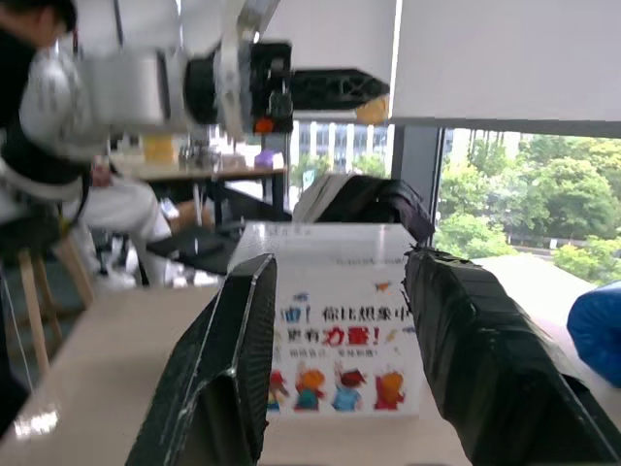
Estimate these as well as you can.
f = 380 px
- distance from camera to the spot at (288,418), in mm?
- 338 mm.
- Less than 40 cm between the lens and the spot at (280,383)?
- Yes.
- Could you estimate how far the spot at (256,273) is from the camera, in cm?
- 8.3 cm.
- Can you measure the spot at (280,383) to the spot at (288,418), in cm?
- 3.7 cm.
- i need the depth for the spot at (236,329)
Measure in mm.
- 68 mm.
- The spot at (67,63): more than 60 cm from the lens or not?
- No.
